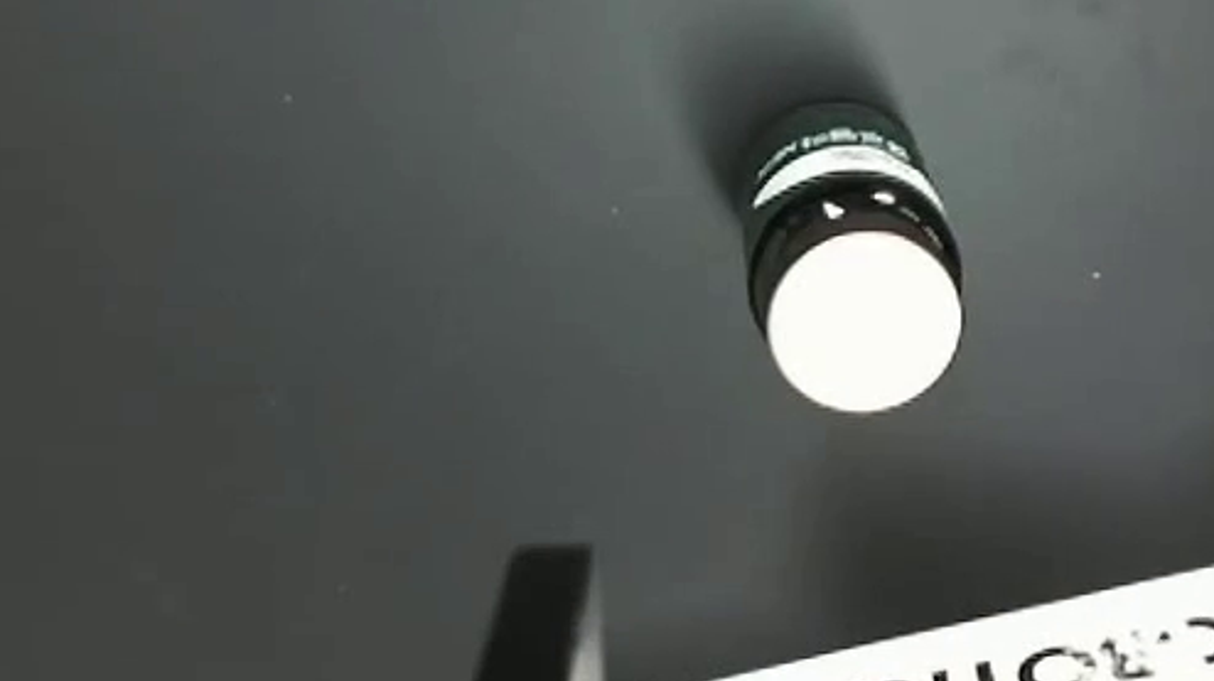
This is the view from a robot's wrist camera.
the cap at 863,323 width, estimated ... 5 cm
estimated depth of the cap at 863,323 ... 50 cm
